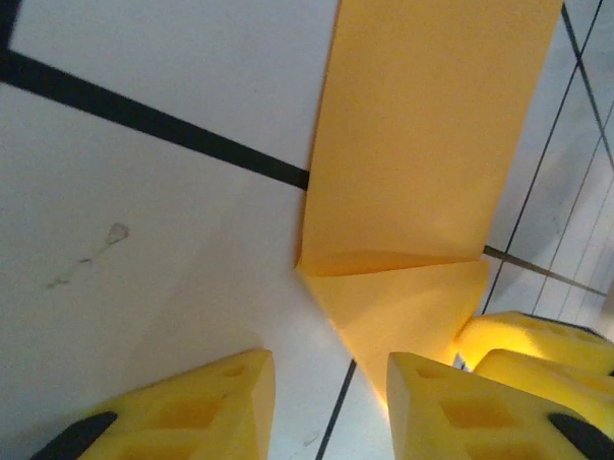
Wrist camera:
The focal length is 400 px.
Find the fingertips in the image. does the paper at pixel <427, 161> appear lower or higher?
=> higher
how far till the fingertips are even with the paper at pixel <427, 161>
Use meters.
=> 0.046 m
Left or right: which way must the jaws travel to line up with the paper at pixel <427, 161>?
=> right
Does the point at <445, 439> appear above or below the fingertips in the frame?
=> below
